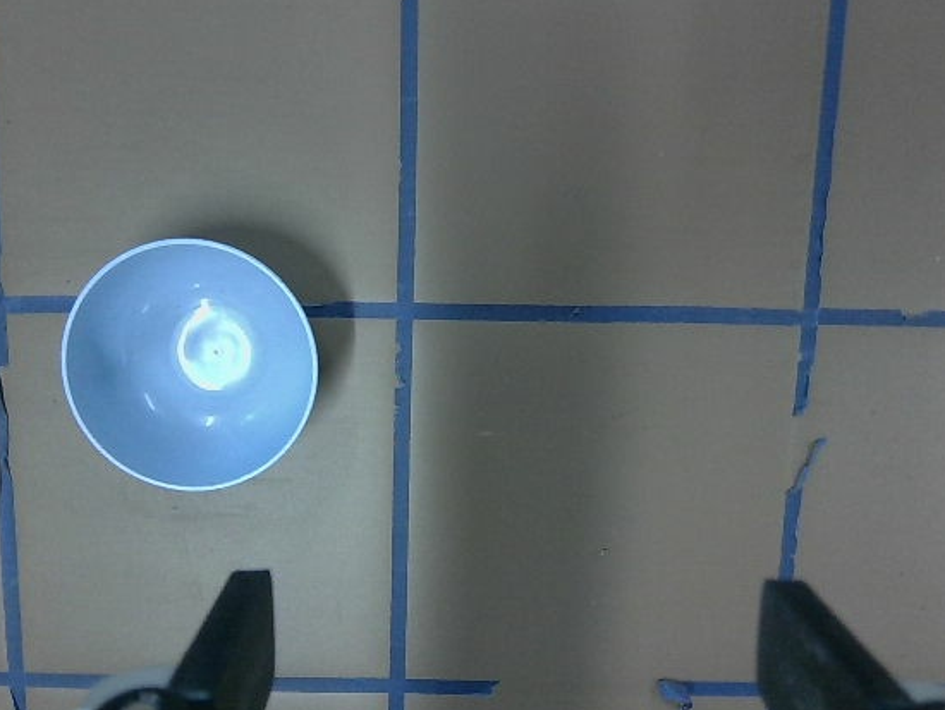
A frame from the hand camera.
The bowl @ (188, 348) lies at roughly 47.1 cm from the camera.
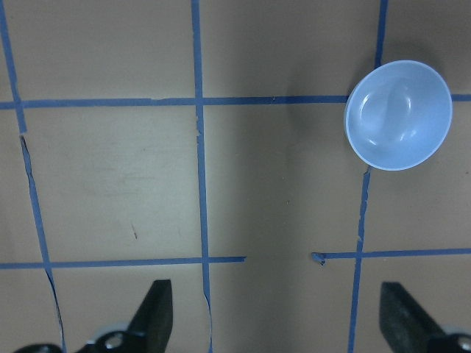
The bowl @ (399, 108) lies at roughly 46.0 cm from the camera.
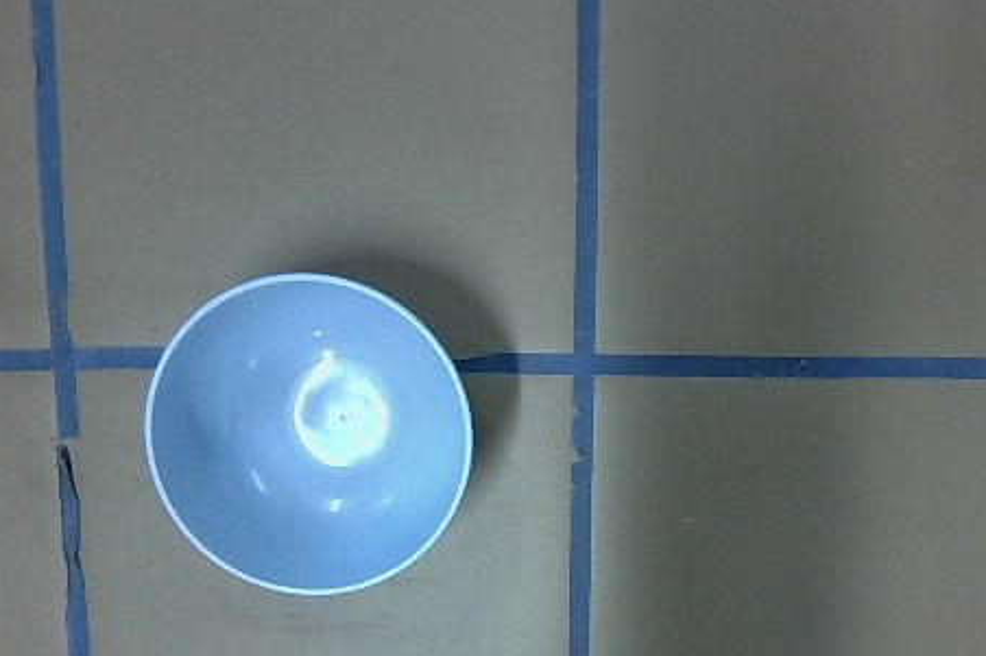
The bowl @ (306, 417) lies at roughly 47.0 cm from the camera.
